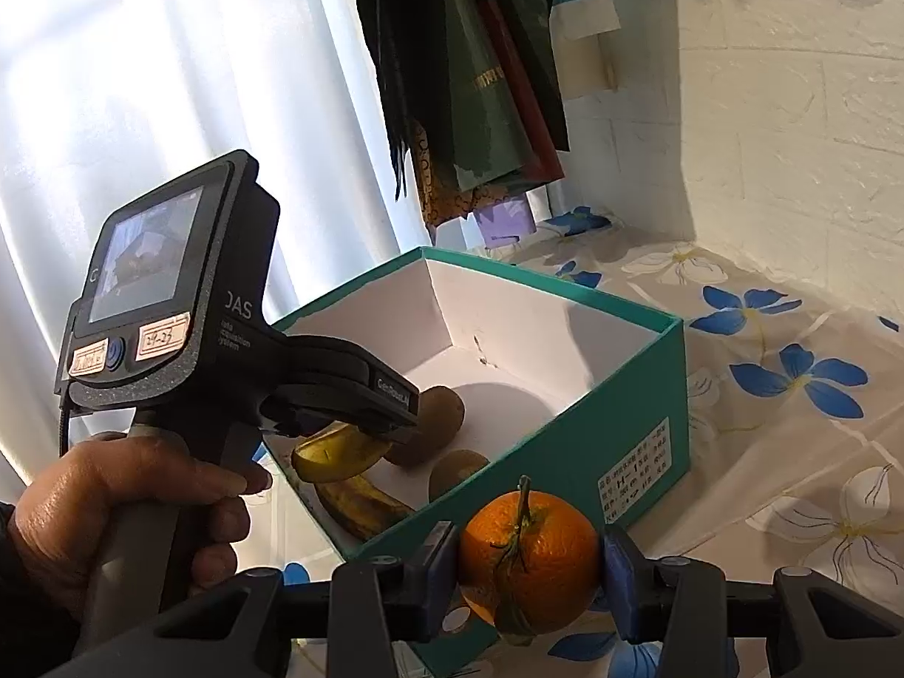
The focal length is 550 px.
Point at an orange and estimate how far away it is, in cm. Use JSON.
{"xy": [529, 554], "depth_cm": 11.3}
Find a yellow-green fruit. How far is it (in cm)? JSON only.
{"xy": [341, 452], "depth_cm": 28.5}
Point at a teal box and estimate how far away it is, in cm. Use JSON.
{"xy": [566, 378], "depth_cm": 40.9}
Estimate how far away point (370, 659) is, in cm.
6.4
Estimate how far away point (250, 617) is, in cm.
7.0
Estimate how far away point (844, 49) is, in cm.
31.2
